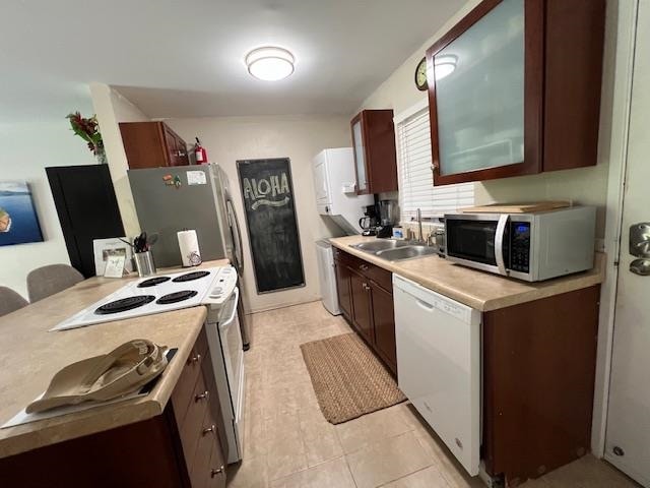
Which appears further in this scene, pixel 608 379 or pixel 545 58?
pixel 608 379

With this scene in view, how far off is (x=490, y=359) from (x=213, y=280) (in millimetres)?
1460

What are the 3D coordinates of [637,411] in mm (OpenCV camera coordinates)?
(1291, 690, 1083)

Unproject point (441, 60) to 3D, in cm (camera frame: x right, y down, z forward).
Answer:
(62, -98, 140)

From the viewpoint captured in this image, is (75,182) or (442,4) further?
(75,182)

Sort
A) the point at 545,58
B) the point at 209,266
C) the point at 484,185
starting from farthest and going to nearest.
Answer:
the point at 209,266 > the point at 484,185 > the point at 545,58

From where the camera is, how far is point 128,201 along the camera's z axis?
2.28m

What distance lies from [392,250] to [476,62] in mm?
1302

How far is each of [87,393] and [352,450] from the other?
1.32 metres

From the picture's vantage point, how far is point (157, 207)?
6.89 feet

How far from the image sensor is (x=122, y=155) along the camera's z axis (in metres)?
2.19

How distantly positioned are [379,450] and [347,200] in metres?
2.17

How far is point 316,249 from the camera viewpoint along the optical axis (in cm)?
345

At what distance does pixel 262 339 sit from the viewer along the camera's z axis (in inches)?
107

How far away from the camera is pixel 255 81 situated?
223 centimetres

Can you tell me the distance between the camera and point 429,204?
7.34 feet

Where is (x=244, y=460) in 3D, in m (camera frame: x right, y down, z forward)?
(-0.43, 1.16, 1.41)

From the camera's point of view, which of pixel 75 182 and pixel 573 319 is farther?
pixel 75 182

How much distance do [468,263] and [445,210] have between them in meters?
0.85

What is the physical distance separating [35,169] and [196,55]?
2753 millimetres

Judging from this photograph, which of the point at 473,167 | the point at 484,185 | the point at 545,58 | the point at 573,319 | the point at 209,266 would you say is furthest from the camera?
the point at 209,266

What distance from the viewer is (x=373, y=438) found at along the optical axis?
1.47 m

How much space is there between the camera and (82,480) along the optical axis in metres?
0.66
